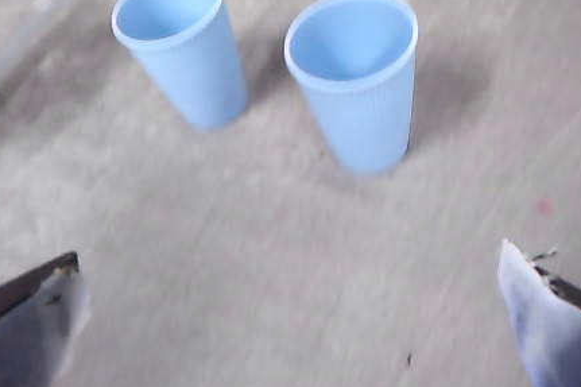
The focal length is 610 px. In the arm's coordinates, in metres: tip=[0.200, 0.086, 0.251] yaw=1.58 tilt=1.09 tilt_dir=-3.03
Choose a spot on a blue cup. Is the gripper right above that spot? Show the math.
Blue cup: at (170, 19)
Where the gripper would land: below the image
Gap right in the image ≈ -0.128 m
Gap up in the image ≈ 0.312 m
Image right, in the arm's axes = (cos(yaw), sin(yaw)) = (cos(1.58), sin(1.58)) = (-0.009, 1.000)
Image up, in the arm's axes = (-sin(yaw), cos(yaw)) = (-1.000, -0.009)
Move = gap right × image right + gap up × image up = -0.128 × (-0.009, 1.000) + 0.312 × (-1.000, -0.009) = (-0.311, -0.131) m
Goal = tip + move = (0.200, 0.086) + (-0.311, -0.131) = (-0.111, -0.045) m
Distance to move = √((-0.311)² + (-0.131)²) = 0.337 m
Lined up (within 0.02 m)? 0.337 ≥ 0.02, so no
